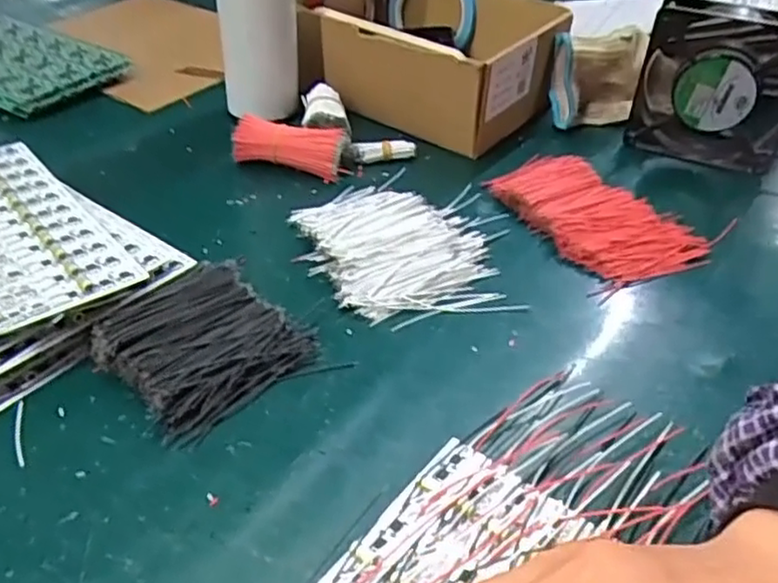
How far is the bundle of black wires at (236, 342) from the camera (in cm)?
37.6
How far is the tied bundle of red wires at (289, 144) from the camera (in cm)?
53.7
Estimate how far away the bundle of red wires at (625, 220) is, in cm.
50.2
